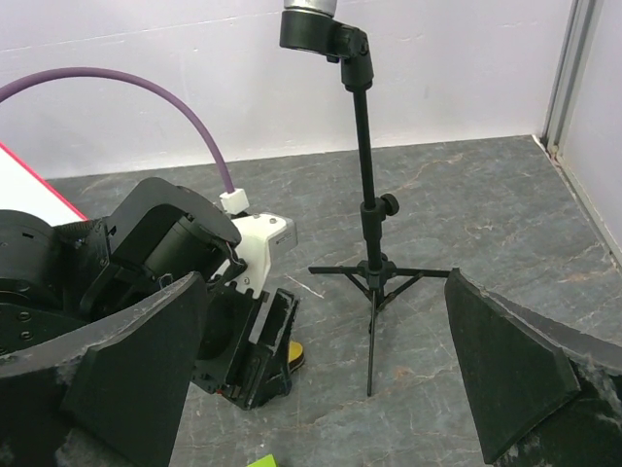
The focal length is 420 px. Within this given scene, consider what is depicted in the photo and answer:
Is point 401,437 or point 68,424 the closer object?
point 68,424

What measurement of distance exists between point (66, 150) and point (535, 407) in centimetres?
95.1

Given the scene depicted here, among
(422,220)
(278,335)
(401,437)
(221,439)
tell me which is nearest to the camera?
(278,335)

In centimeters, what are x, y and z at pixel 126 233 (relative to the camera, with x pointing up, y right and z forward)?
(0.0, -10.4, 24.1)

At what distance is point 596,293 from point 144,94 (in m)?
0.752

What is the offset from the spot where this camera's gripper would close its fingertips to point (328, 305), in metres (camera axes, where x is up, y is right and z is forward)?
(-0.069, 0.016, 0.357)

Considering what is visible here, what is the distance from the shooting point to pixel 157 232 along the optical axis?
244 mm

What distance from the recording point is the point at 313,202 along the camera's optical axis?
65.7cm

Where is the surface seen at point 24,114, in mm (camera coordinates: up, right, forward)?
(223, -535, 806)

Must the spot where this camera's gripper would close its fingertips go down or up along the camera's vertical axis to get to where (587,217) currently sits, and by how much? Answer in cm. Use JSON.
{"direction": "up", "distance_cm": 3.9}

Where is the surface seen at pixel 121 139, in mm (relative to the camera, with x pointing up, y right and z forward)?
(180, -361, 820)

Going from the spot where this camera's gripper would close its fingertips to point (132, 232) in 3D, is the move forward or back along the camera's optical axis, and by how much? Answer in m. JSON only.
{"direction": "forward", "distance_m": 0.090}

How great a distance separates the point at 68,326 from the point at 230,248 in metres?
0.096

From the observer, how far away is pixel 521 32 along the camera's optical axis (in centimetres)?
61.6

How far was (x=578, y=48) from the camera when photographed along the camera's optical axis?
1.973 feet

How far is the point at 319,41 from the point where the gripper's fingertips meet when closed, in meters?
0.164

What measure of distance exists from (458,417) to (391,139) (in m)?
0.507

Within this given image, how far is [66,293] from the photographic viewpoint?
0.790ft

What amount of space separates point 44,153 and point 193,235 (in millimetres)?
782

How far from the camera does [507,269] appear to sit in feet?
1.633

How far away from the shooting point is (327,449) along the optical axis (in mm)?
384

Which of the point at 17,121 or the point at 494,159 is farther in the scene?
the point at 17,121

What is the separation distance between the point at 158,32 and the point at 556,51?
0.626 meters

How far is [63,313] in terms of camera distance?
228 mm

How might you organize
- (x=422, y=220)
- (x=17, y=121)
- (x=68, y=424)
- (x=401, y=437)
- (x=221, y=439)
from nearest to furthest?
(x=68, y=424), (x=401, y=437), (x=221, y=439), (x=422, y=220), (x=17, y=121)

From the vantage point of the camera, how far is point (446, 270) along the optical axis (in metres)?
0.487

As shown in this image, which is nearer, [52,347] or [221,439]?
[52,347]
